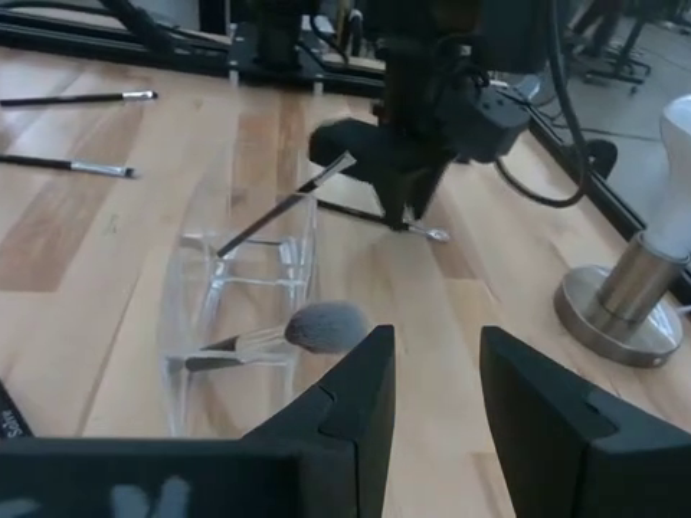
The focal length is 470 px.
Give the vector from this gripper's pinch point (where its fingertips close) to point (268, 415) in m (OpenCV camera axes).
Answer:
(-0.063, 0.066, 0.152)

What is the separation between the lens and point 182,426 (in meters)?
0.248

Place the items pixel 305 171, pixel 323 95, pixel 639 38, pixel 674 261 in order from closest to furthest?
pixel 674 261 → pixel 305 171 → pixel 323 95 → pixel 639 38

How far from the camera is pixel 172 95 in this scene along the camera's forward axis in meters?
0.552

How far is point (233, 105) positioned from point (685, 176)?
46.4 centimetres

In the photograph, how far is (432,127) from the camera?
13.05 inches

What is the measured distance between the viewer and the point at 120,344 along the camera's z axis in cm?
28.2

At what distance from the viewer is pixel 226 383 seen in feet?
0.888

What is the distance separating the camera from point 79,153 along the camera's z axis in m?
0.431

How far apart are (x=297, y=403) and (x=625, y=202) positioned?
0.529m

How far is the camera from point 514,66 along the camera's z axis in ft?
0.835

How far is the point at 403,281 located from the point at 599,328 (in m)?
0.149

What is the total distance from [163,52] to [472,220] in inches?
17.04

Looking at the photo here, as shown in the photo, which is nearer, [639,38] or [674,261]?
[674,261]

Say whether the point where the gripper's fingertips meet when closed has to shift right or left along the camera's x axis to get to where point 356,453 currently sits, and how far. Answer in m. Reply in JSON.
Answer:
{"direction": "left", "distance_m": 0.020}

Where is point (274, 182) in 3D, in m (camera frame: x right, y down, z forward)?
(-0.065, -0.071, 0.443)

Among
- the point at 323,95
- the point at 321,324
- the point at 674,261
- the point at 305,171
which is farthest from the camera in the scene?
the point at 323,95

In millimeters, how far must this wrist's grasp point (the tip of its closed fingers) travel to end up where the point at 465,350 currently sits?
219

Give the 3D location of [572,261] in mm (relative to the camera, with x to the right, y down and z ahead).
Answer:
(212, 2, 417)

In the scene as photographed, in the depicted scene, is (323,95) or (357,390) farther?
(323,95)

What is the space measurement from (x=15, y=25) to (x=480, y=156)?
0.591m

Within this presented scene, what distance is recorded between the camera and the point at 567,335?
0.339 meters

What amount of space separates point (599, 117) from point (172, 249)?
3864 millimetres

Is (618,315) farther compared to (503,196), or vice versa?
(503,196)

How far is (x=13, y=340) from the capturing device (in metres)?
0.275

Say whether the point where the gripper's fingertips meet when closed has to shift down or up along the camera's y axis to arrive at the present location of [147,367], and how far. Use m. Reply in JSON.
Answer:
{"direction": "down", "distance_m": 0.042}

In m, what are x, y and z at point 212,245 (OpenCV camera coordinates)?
(-0.098, -0.010, 0.360)
